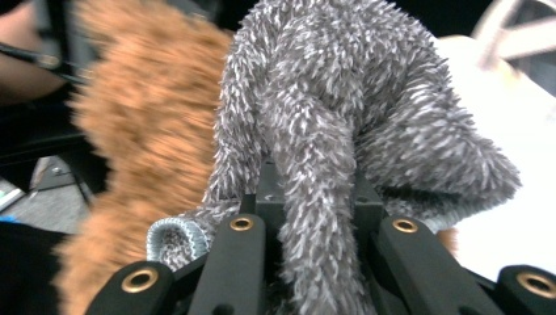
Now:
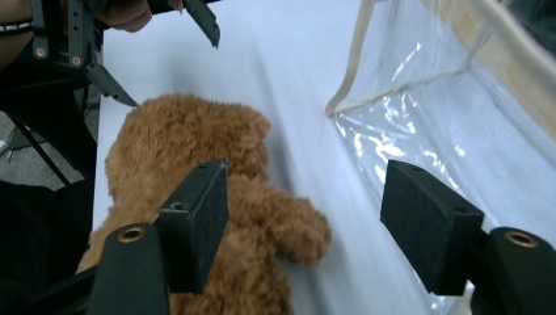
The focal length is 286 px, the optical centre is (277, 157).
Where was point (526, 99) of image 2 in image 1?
out of view
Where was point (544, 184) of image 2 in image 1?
out of view
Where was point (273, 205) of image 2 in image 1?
hidden
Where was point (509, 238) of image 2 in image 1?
on the gripper
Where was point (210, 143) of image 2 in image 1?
hidden
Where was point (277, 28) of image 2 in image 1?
hidden
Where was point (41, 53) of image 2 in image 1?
moved
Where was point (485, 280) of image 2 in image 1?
on the gripper
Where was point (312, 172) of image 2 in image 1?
hidden
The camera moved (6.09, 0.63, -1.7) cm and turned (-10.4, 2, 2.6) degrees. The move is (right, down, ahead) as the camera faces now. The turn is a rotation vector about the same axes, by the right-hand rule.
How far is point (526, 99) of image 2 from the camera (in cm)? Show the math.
Same point in image 1: out of view, so can't triangulate
Depth by eye: about 33.3 cm
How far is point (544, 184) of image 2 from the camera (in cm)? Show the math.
Same point in image 1: out of view, so can't triangulate
Depth by eye: about 27.8 cm
